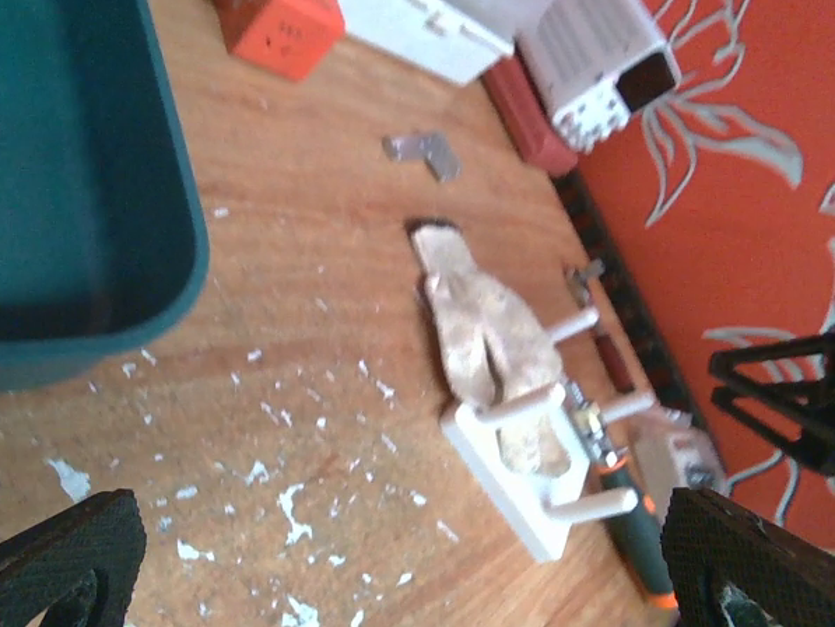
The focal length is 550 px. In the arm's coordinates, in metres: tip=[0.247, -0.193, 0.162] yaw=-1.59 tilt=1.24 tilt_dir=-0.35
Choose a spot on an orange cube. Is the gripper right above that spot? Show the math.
Orange cube: at (280, 25)
Going straight down, the gripper lands at: (105, 621)
Offset right in the image ≈ -0.015 m, ignoring height (the point only appears right of the landing spot because of the viewpoint)
Offset up in the image ≈ 0.336 m
Image right, in the arm's axes = (cos(yaw), sin(yaw)) = (cos(-1.59), sin(-1.59)) = (-0.019, -1.000)
Image up, in the arm's axes = (-sin(yaw), cos(yaw)) = (1.000, -0.019)
Move = offset right × image right + offset up × image up = -0.015 × (-0.019, -1.000) + 0.336 × (1.000, -0.019) = (0.336, 0.009) m
Goal = tip + move = (0.247, -0.193) + (0.336, 0.009) = (0.583, -0.184) m
Length of the move = √(0.336² + 0.009²) = 0.336 m
Lined up (within 0.02 m)? 0.336 ≥ 0.02, so no
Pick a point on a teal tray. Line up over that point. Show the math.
Teal tray: at (74, 235)
Going straight down, the gripper lands at: (105, 621)
Offset right in the image ≈ -0.061 m
Offset up in the image ≈ 0.139 m
Image right, in the arm's axes = (cos(yaw), sin(yaw)) = (cos(-1.59), sin(-1.59)) = (-0.019, -1.000)
Image up, in the arm's axes = (-sin(yaw), cos(yaw)) = (1.000, -0.019)
Move = offset right × image right + offset up × image up = -0.061 × (-0.019, -1.000) + 0.139 × (1.000, -0.019) = (0.140, 0.058) m
Goal = tip + move = (0.247, -0.193) + (0.140, 0.058) = (0.387, -0.135) m
Length of the move = √(0.140² + 0.058²) = 0.152 m
Lined up before the move (within 0.02 m)? 0.152 ≥ 0.02, so no
